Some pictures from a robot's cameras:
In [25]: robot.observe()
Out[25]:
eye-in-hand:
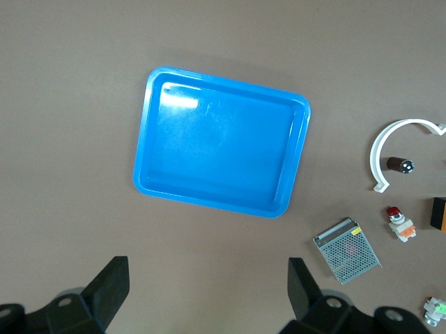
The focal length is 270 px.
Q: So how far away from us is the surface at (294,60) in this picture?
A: 55.5 centimeters.
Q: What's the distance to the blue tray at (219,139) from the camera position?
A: 57.7 centimeters.
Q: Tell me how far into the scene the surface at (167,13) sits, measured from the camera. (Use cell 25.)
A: 53.2 centimeters.
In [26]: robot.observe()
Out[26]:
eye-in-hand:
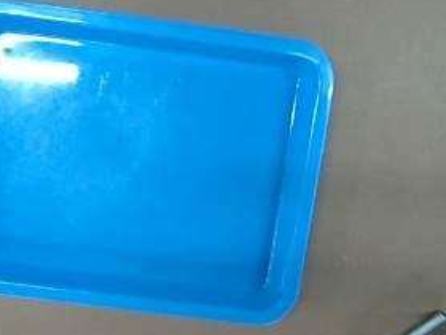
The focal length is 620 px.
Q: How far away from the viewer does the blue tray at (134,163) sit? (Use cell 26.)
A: 57.9 centimeters.
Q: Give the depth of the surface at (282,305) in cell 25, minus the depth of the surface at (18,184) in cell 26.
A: 8.6 centimeters.
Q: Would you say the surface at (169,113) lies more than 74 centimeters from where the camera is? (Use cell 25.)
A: No.
